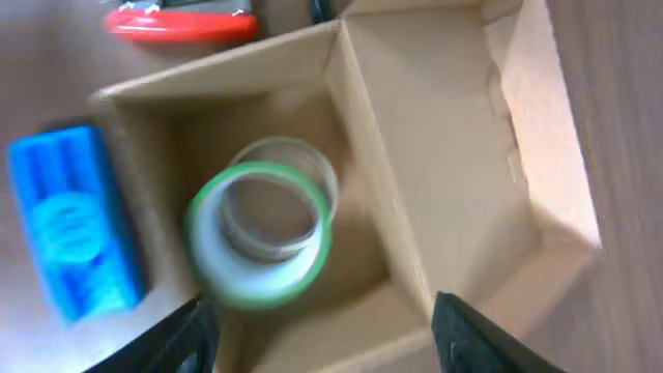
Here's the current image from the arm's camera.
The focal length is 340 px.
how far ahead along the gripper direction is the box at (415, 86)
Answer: ~16 cm
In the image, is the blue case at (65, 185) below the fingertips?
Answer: no
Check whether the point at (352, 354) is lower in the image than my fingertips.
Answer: yes
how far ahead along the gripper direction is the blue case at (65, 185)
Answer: ~15 cm
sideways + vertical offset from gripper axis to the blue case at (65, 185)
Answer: left: 19 cm / down: 3 cm
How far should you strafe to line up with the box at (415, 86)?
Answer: right: 6 cm
